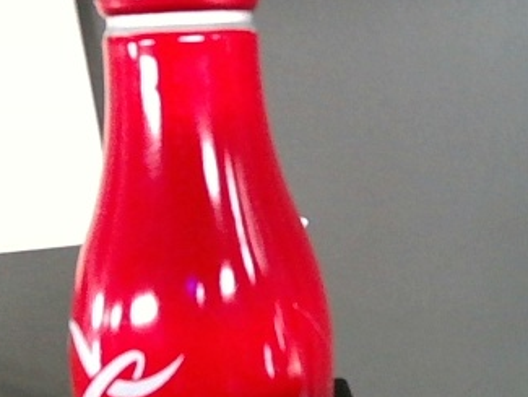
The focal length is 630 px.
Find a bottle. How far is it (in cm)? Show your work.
Pixel: (200, 334)
Edges: (88, 239), (306, 239)
Span in the image = 306 - 88 = 218 px
Real span ≈ 3.8 cm
Depth = focal length × real span / span in the image = 630 × 3.8 / 218 = 11.0 cm
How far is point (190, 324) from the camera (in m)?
0.10
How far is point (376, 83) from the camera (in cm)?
44.1
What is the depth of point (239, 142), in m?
0.10
